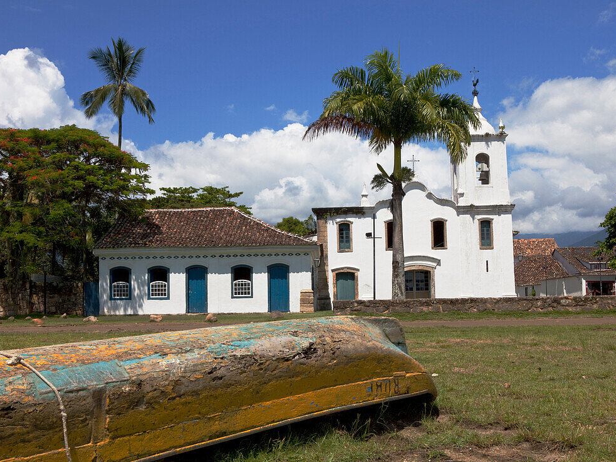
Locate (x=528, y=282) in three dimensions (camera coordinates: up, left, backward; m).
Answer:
(-4.23, -18.30, -44.33)

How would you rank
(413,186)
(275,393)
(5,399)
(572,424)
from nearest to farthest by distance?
(5,399), (275,393), (572,424), (413,186)

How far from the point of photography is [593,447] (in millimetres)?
3571

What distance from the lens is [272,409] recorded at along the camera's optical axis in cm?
341

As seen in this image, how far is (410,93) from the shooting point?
1845 cm

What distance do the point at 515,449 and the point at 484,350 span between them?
5.14 meters

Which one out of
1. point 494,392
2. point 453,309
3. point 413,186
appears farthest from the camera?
point 413,186

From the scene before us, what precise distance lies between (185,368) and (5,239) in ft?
69.0

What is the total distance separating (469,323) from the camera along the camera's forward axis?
15.6 m

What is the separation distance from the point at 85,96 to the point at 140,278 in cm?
1313

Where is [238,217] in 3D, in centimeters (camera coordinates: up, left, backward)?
(66, 347, -2666)

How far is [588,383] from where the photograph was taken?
563 cm

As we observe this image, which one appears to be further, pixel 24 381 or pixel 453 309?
pixel 453 309

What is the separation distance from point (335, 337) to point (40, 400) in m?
2.02

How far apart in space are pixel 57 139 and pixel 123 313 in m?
8.24

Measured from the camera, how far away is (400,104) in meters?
18.7

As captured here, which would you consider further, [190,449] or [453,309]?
[453,309]

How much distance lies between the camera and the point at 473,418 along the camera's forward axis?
434cm

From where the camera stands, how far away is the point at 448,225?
30.3 metres

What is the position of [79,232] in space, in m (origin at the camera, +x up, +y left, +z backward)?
(-0.05, 10.08, -23.45)

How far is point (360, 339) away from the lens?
13.4 ft

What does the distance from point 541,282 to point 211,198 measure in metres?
28.6

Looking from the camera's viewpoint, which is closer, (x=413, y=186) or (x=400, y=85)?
(x=400, y=85)
